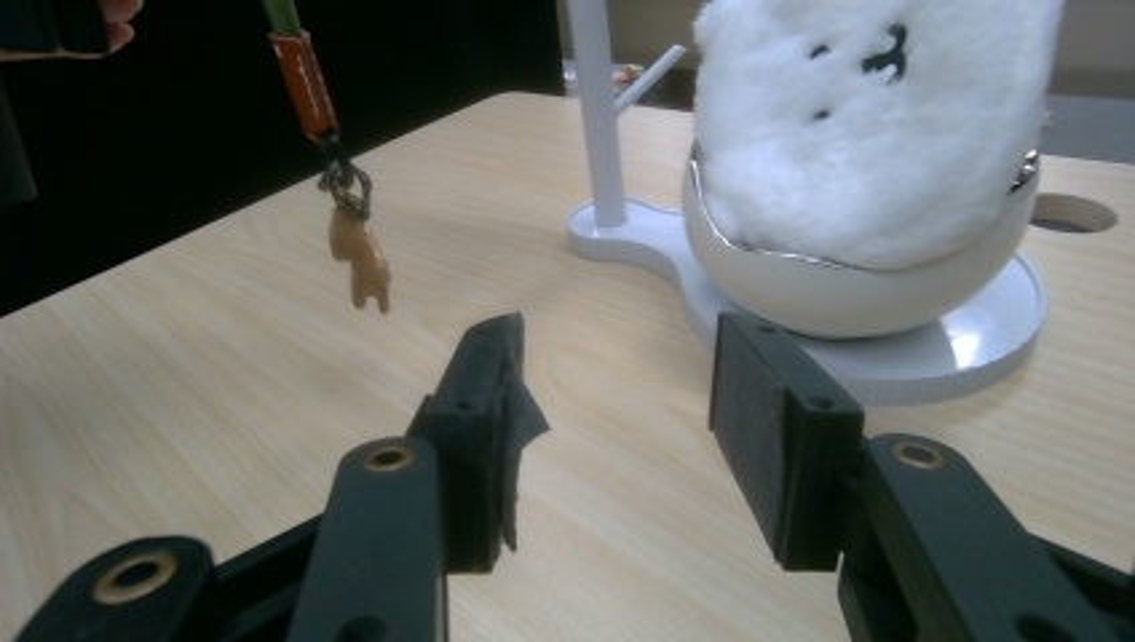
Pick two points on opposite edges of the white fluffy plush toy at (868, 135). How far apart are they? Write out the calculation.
Physical size ~ 11.9 cm
Endpoints: (697, 135), (1037, 135)
Size in pixels = 1037 - 697 = 340 px
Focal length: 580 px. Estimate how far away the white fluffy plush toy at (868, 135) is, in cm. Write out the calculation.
Depth = focal length * physical size / size in pixels = 580 * 11.9 / 340 = 20.3 cm
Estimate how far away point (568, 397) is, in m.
0.273
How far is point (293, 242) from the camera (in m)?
0.444
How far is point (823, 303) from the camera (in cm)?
21.8
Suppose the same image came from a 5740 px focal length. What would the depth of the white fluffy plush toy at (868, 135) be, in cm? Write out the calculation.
Depth = focal length * physical size / size in pixels = 5740 * 11.9 / 340 = 200.9 cm
